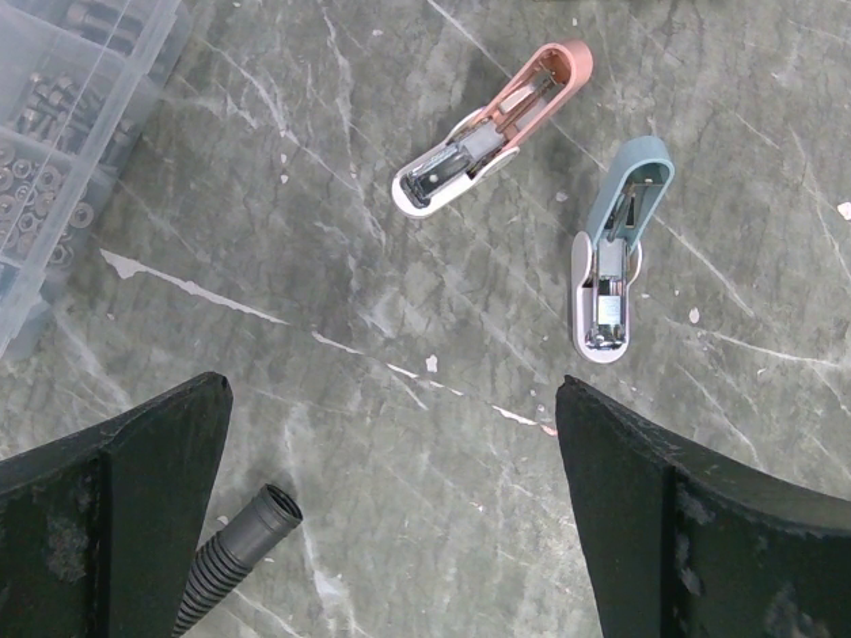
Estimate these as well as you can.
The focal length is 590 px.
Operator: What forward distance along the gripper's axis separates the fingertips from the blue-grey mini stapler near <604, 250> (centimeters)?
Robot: 12.7 centimeters
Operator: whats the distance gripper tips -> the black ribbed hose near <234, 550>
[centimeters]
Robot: 16.4 centimeters
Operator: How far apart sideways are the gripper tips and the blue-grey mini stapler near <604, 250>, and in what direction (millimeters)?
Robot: 99 millimeters right
